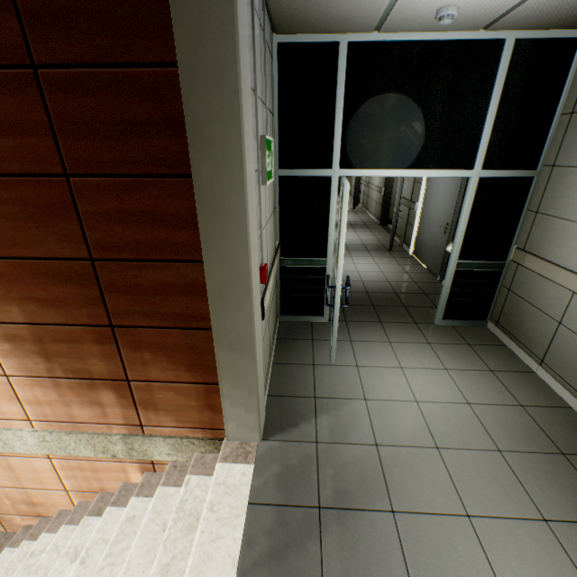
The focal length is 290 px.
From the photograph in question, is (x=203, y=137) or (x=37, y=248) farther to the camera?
(x=37, y=248)

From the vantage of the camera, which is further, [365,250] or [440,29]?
[365,250]

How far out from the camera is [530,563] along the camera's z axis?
5.66ft

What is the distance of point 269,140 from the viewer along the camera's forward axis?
2.41 m

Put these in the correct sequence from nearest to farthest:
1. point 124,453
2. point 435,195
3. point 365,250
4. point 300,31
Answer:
point 124,453, point 300,31, point 435,195, point 365,250

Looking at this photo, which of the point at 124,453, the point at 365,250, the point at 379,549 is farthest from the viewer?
the point at 365,250

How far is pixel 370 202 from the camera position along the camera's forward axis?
1144cm

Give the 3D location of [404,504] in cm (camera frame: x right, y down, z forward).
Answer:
(81, 151, 201)

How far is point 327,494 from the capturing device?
2.07 meters

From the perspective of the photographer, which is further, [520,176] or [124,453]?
[520,176]

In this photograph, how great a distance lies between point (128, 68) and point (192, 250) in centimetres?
94

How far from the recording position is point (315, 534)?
186cm

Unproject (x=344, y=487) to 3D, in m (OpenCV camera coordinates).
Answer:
(0.41, 1.46, 2.12)

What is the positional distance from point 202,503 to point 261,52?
3.42 m

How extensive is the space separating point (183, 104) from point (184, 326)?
134 cm

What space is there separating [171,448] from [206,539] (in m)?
0.89

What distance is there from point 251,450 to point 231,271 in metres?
1.55

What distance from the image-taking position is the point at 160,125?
1.51 m

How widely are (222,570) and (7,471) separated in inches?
105

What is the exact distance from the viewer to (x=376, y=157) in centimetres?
330

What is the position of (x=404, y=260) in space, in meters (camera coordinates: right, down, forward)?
(2.69, -0.66, 6.69)

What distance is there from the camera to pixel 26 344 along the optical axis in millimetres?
2170

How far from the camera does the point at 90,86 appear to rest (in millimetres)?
1449
